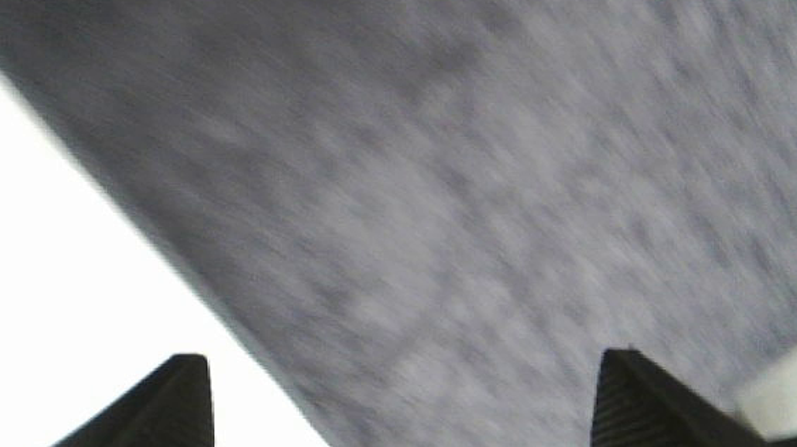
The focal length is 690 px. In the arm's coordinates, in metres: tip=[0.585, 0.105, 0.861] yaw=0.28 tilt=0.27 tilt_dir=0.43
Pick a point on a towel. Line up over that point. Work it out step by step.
Towel: pixel (491, 192)
Spot straight below the gripper: (298, 189)
Error right in the image ≈ 0.073 m
Error up in the image ≈ -0.005 m
Image right, in the arm's axes = (cos(yaw), sin(yaw)) = (cos(0.28), sin(0.28)) = (0.961, 0.276)
Image up, in the arm's axes = (-sin(yaw), cos(yaw)) = (-0.276, 0.961)
Move = error right · image right + error up · image up = 0.073 · (0.961, 0.276) + (-0.005) · (-0.276, 0.961) = (0.072, 0.015) m
Target = tip + move = (0.585, 0.105) + (0.072, 0.015) = (0.657, 0.120) m
Distance to move = √(0.072² + 0.015²) = 0.074 m
Lined up already (within 0.02 m)? 0.074 ≥ 0.02, so no
